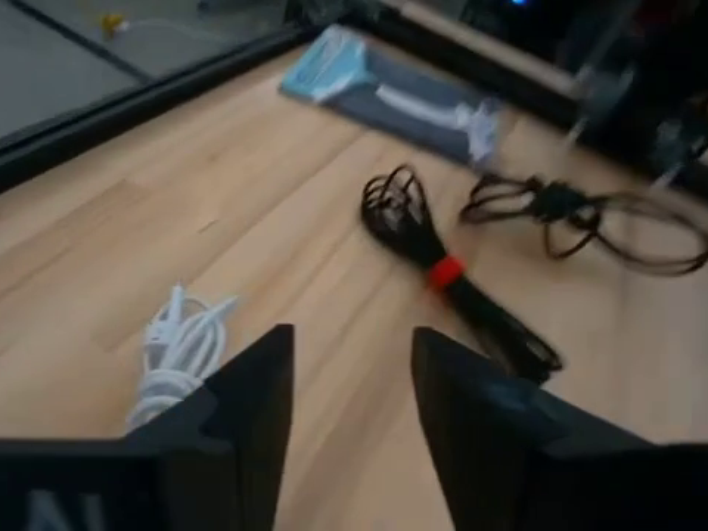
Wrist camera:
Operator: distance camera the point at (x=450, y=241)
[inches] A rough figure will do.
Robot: About 15 inches
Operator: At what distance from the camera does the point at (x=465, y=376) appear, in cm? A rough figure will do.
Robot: About 8 centimeters
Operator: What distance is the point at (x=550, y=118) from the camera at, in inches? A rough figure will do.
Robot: About 24 inches
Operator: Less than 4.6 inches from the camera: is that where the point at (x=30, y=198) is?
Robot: No
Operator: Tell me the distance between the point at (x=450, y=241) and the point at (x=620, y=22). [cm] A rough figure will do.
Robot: About 42 centimeters
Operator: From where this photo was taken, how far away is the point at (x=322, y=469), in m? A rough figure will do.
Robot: About 0.23 meters
